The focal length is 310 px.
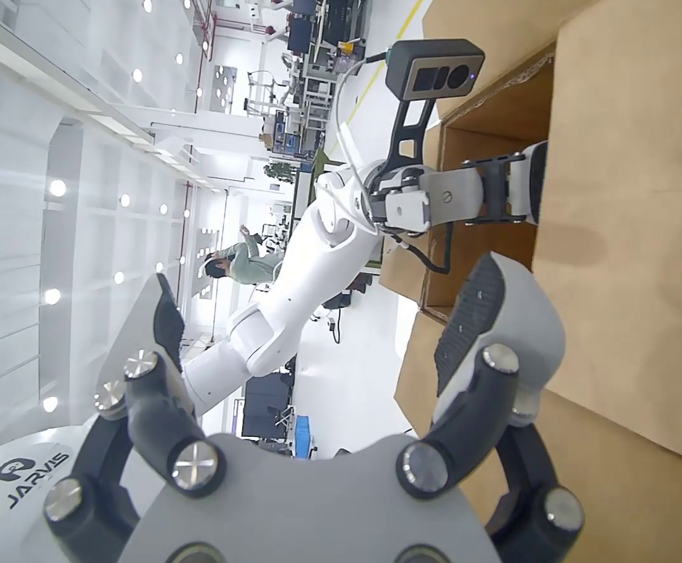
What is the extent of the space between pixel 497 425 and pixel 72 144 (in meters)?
5.791

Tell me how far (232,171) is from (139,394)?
23.931 ft

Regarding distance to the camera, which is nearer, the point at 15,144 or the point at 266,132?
the point at 15,144

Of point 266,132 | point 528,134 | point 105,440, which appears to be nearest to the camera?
point 105,440

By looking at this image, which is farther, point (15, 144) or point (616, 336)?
point (15, 144)

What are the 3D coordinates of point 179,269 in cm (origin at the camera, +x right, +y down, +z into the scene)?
(-377.0, -27.9, 676.9)

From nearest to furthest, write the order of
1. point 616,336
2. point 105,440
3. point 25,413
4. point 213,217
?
point 105,440 < point 616,336 < point 25,413 < point 213,217

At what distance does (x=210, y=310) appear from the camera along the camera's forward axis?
6.563m

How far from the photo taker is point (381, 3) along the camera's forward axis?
3.009m

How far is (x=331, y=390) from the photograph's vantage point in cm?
376.9

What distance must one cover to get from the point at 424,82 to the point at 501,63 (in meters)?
0.079

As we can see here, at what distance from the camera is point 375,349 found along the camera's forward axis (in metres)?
2.602

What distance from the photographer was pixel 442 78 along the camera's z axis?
0.215 m

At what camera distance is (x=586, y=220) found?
169 mm

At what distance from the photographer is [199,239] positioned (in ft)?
22.188

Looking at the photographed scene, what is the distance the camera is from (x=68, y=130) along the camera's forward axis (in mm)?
3746

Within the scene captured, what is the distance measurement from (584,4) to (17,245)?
526.8 cm

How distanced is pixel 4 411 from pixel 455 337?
5.755m

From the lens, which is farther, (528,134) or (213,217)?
(213,217)

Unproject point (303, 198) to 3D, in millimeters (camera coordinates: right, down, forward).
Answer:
(-284, -596, 2117)

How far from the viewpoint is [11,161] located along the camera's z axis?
120.48 inches

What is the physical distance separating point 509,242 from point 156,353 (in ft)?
1.365

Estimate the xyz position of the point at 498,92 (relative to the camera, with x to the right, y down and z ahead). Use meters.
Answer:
(0.137, -0.163, 0.248)
